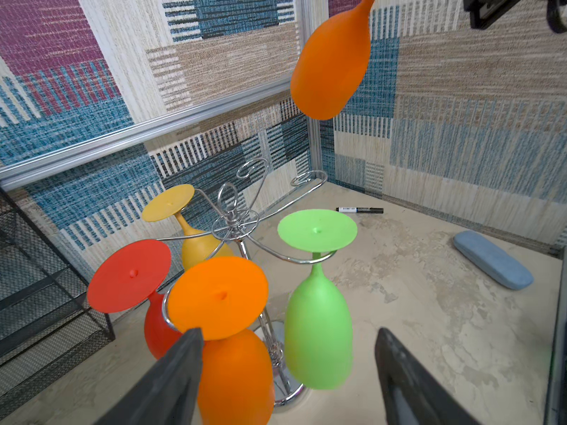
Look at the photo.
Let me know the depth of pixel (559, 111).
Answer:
About 45.0 centimeters
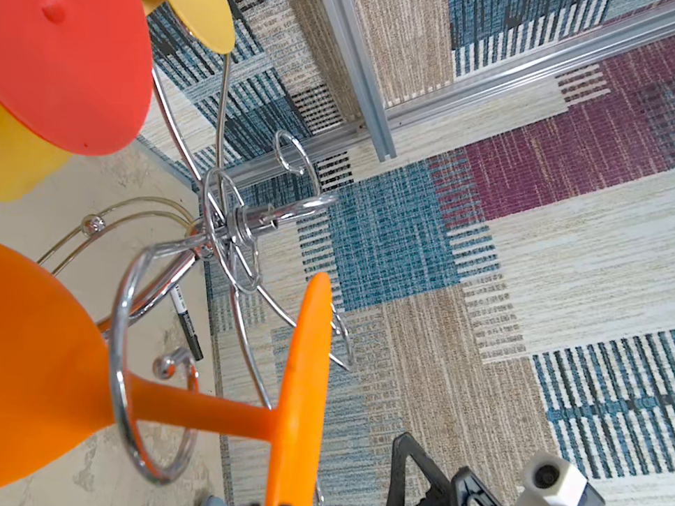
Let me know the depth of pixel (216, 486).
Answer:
About 71.2 centimeters
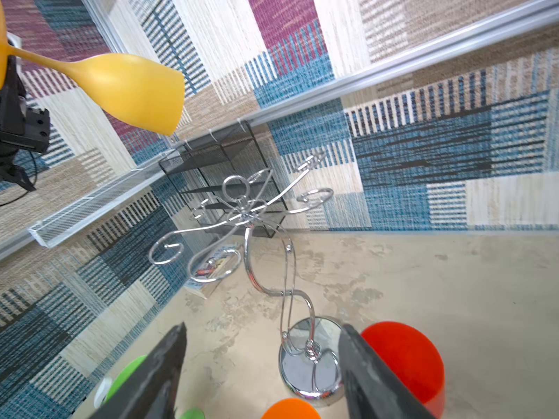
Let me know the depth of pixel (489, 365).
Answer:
About 36.7 centimeters
